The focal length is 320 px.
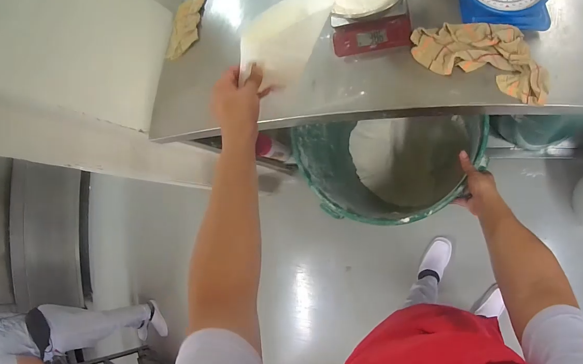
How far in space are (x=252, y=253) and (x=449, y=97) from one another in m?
0.391

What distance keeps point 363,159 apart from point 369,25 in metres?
0.553

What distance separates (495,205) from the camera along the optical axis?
0.452 m

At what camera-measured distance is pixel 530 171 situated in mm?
992

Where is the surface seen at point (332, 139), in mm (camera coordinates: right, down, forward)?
(117, -123, 907)

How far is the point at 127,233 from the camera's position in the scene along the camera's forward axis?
2180mm

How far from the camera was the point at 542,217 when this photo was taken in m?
1.038

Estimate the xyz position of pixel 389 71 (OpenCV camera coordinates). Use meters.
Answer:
(0.169, -0.198, 0.522)

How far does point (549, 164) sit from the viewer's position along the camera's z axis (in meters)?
0.931

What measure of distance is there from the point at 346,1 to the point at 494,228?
1.513 feet

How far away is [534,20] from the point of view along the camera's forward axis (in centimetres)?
37.8

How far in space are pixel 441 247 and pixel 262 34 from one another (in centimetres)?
104.9

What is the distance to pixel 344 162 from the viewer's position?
3.147 feet

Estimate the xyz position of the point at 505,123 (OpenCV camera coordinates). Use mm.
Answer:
(737, -214, 913)

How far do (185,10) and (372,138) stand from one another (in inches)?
29.17

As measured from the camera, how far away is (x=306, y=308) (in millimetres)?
1467

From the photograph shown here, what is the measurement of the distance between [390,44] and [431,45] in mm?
76

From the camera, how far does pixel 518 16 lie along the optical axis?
1.272 feet
